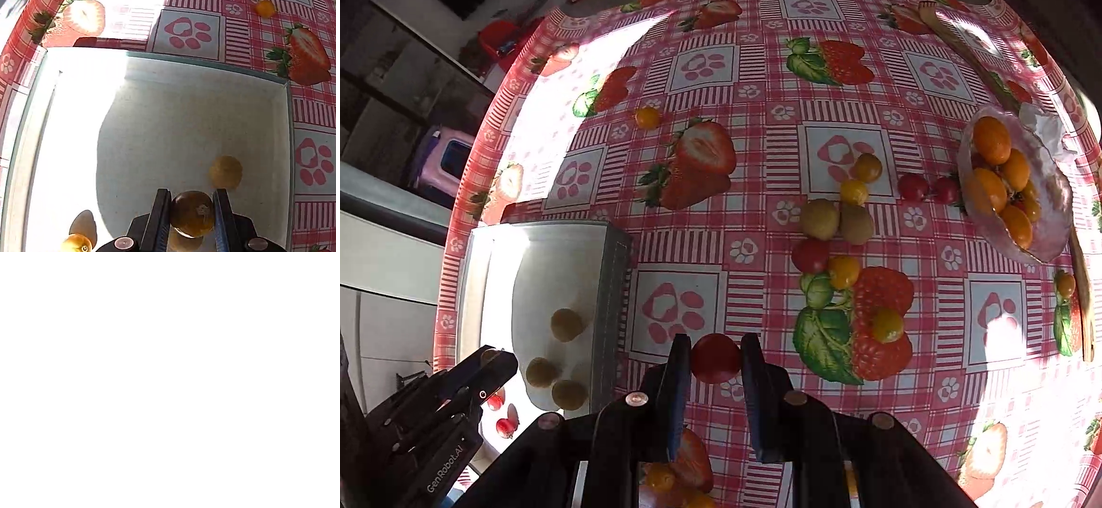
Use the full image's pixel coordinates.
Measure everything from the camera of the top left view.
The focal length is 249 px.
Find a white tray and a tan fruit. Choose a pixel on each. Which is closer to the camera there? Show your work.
White tray: at (173, 115), depth ~ 20.7 cm
Tan fruit: at (226, 172), depth ~ 17.7 cm
Compare the depths: 17.7 < 20.7
Closer to the camera: tan fruit
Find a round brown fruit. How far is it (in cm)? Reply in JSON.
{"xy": [193, 216], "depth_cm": 11.1}
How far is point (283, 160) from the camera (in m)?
0.186
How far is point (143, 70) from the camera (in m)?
0.202
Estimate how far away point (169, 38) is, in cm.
23.7
